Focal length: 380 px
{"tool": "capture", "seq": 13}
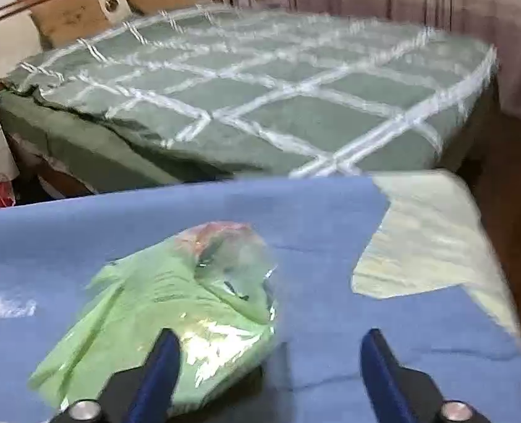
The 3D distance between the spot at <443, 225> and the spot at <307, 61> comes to 114.4 centimeters.
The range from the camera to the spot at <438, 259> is 22.6 centimeters.
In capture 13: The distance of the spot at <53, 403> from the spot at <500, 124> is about 283.6 centimeters.
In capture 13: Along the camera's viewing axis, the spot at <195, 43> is 165.7 centimeters out.
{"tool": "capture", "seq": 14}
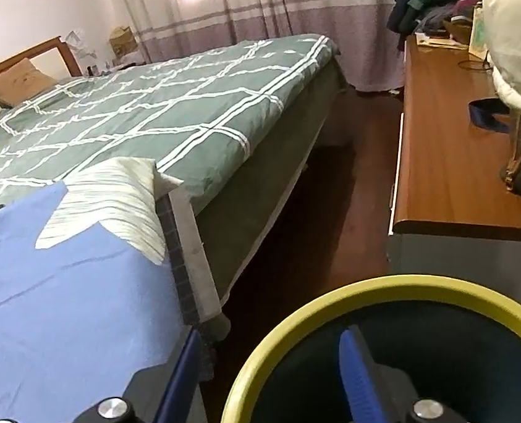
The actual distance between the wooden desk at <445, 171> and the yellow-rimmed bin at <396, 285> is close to 42.2 centimeters.
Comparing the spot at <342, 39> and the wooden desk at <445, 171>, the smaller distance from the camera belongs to the wooden desk at <445, 171>.
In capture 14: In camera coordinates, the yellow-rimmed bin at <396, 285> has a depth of 25.7 centimeters.
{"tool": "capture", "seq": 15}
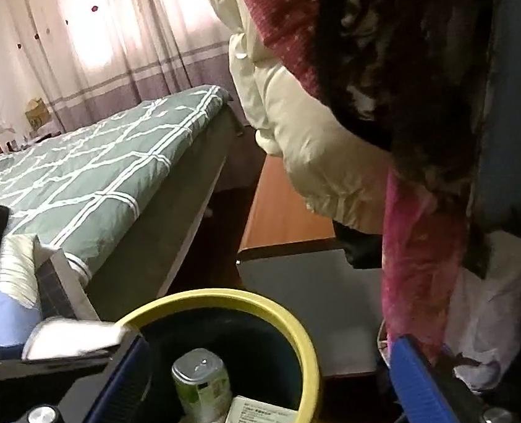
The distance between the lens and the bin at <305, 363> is 26.1 centimeters.
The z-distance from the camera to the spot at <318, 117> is 21.7 centimeters.
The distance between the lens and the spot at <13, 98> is 293.8 centimeters.
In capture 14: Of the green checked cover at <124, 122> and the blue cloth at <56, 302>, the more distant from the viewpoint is the green checked cover.
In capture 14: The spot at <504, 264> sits 47.0 centimeters from the camera.
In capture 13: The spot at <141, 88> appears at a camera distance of 115.6 centimeters.
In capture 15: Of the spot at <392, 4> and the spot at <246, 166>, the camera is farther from the spot at <246, 166>.
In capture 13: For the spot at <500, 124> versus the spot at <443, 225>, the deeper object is the spot at <500, 124>.
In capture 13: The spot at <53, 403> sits 13.5 centimeters from the camera.
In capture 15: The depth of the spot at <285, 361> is 32.3 centimeters.
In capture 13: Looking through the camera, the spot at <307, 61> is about 125.5 centimeters away.
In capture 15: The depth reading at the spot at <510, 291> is 13.9 centimeters.
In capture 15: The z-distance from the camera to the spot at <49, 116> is 310.0 centimeters.
